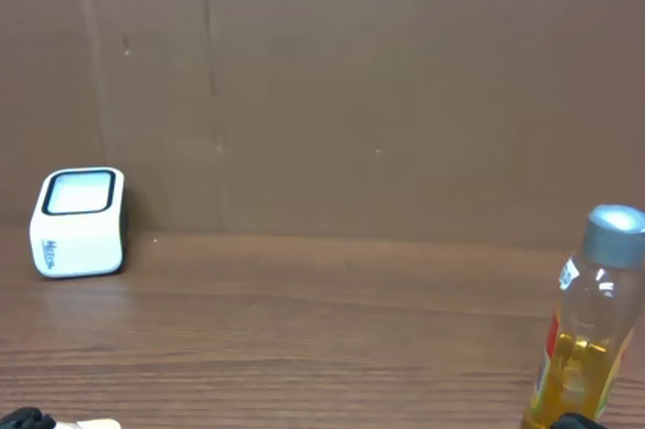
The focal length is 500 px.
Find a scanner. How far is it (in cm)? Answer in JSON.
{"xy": [78, 224], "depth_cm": 51.1}
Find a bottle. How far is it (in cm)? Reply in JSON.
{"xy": [586, 333], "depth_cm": 27.6}
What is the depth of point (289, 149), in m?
0.592
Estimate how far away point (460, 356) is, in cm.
40.8
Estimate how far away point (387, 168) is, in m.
0.589
